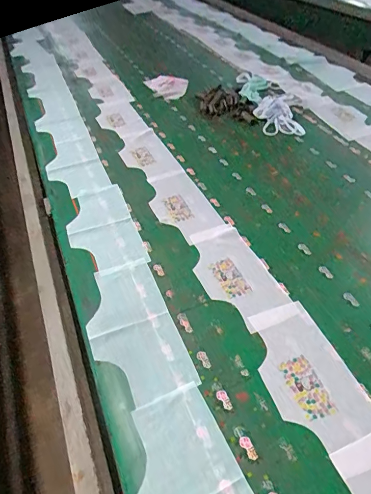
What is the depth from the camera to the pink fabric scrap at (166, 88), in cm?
145.4
